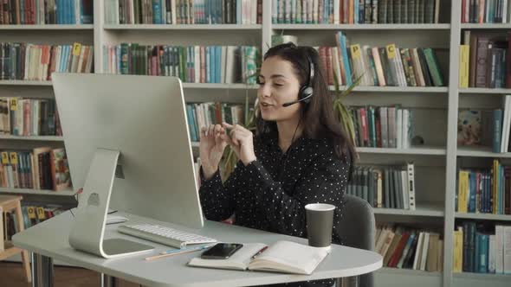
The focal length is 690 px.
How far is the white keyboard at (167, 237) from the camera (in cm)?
182.2
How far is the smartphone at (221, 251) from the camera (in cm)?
163.3
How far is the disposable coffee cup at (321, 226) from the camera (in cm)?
168.6
